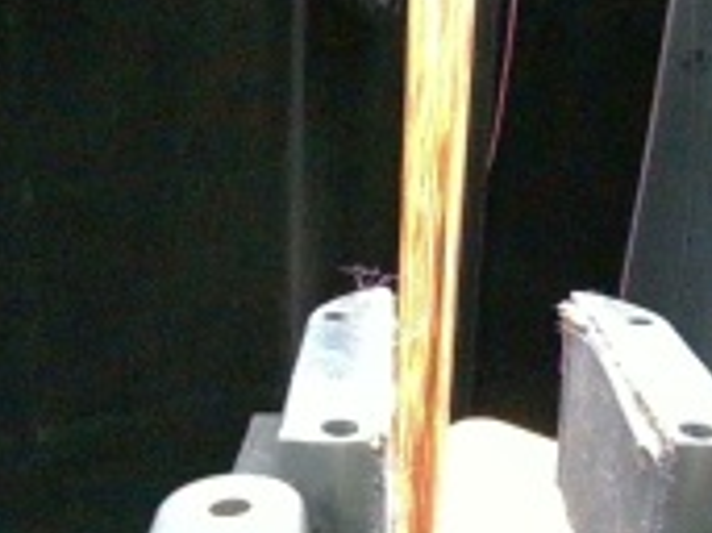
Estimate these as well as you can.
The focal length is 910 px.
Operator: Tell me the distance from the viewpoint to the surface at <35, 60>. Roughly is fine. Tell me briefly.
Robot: Approximately 1.1 meters.
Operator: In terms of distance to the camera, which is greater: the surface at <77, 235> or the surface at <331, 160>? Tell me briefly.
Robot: Probably the surface at <331, 160>.
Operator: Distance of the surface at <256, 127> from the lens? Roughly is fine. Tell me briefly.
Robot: I'd estimate 1.3 meters.
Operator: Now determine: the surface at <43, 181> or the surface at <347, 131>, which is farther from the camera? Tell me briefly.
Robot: The more distant is the surface at <347, 131>.
